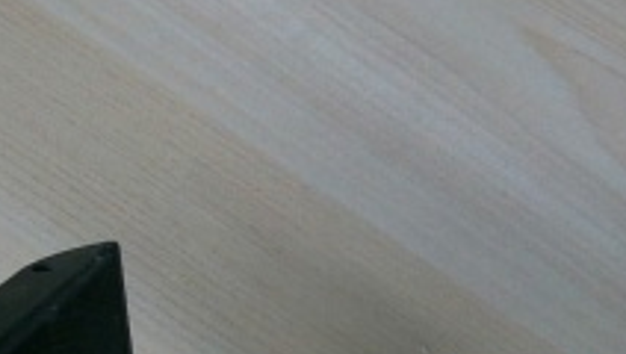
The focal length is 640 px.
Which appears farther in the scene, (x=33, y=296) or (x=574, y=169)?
(x=574, y=169)

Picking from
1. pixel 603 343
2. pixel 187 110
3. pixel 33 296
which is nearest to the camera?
pixel 33 296

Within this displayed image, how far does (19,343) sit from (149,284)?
0.094 meters

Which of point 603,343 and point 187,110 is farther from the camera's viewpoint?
point 187,110

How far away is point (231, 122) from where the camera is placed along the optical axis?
6.72 inches

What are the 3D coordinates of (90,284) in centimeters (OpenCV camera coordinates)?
(-2.8, 1.4, 8.2)

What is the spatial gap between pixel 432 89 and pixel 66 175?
96mm

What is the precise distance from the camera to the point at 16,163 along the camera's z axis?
0.171 m

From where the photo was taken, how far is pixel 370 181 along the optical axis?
0.539 ft

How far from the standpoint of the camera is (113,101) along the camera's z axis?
17.4cm

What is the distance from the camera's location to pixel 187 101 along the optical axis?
6.81 inches

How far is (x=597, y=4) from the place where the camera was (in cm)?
17.4

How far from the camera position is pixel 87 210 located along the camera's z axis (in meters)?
0.166

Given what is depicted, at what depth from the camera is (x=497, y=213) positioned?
160 mm

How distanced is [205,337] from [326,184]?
4.8 centimetres

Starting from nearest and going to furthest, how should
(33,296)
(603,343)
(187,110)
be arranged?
(33,296)
(603,343)
(187,110)

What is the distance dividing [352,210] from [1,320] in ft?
0.332

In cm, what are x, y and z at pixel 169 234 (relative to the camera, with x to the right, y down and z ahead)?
(-3.5, 1.5, 16.3)

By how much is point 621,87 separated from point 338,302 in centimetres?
9.5

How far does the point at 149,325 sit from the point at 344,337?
4.7 centimetres

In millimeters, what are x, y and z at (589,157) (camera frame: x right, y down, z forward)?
(72, -5, 163)

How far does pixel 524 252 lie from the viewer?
157 mm

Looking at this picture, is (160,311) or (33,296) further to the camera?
(160,311)
